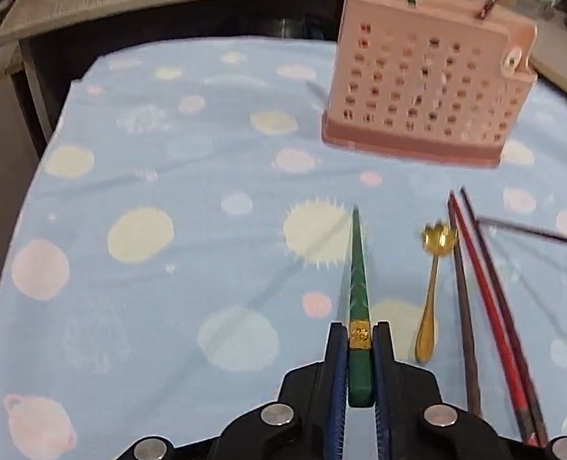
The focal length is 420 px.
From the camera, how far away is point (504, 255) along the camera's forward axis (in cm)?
29.8

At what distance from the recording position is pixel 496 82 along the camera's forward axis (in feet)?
1.020

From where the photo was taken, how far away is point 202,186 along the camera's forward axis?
33.4 centimetres

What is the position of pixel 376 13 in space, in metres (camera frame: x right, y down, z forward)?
(0.067, -0.168, 0.286)

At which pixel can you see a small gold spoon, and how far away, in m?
(430, 295), 0.272 m

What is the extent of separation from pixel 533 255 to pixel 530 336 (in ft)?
0.273

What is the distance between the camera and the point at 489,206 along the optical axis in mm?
337

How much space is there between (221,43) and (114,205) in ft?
1.028

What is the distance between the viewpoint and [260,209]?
32.0 centimetres

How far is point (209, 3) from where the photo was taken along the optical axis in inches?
24.69

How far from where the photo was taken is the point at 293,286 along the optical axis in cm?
27.5

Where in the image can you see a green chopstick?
[359, 274]

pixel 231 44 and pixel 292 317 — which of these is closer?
pixel 292 317

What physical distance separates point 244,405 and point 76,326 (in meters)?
0.121

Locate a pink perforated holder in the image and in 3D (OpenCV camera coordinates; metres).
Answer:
(426, 85), at (0.119, -0.124, 0.323)

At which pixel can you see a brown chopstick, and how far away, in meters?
(464, 301), 0.267 meters

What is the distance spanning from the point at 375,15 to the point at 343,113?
3.86 inches

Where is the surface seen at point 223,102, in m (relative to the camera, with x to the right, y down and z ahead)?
(-0.066, -0.131, 0.419)

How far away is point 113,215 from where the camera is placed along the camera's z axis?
0.308 m

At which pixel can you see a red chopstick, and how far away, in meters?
[494,315], 0.257 meters

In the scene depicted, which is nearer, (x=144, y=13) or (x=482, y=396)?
(x=482, y=396)
